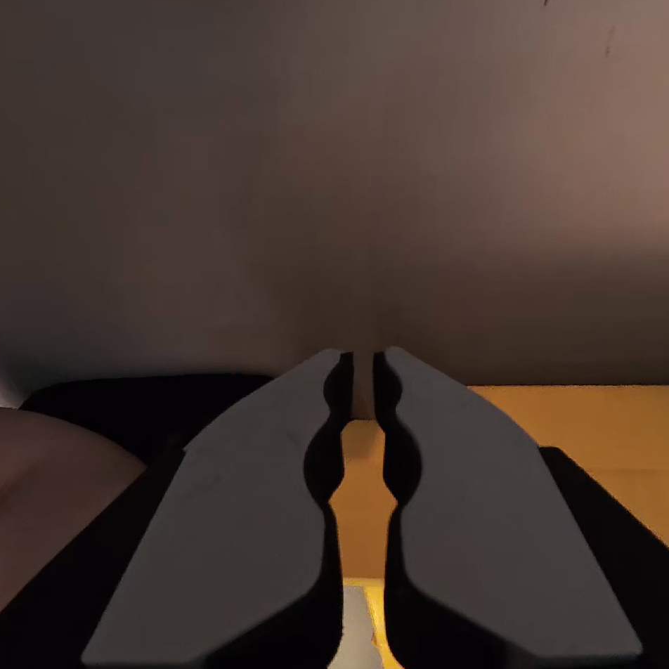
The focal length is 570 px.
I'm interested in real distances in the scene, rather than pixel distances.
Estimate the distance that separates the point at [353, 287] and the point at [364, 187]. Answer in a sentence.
The real-world distance between the point at [353, 287] and the point at [364, 187] is approximately 3.8 centimetres.
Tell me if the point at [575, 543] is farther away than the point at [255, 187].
no
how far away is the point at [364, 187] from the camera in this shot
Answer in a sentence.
The point at [364, 187] has a depth from the camera of 19.6 centimetres.
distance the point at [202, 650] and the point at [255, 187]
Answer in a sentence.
A string stretched from the point at [202, 650] to the point at [255, 187] would measure 16.6 centimetres.
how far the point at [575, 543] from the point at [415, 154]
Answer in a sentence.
The straight-line distance between the point at [575, 543] and the point at [415, 154] is 14.1 centimetres.
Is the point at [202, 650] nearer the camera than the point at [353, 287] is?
yes
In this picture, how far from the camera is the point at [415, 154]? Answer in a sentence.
The depth of the point at [415, 154] is 18.5 centimetres.
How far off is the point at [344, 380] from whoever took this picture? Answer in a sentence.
From the viewpoint of this photo, the point at [344, 380] is 12.1 centimetres away.
